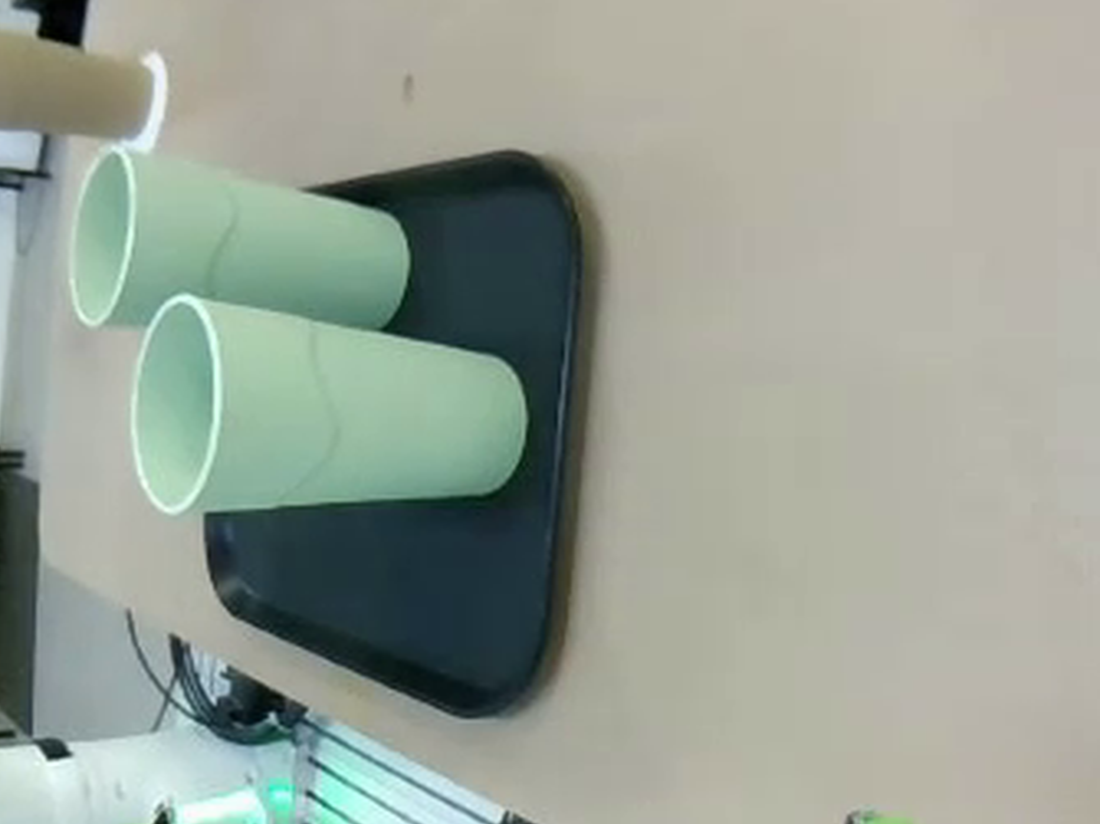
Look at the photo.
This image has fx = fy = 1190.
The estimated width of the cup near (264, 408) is 71 mm.
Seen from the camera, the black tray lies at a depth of 599 mm.
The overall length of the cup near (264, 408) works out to 173 mm.
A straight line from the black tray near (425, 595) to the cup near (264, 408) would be 184 mm long.
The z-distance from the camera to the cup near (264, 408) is 441 mm.
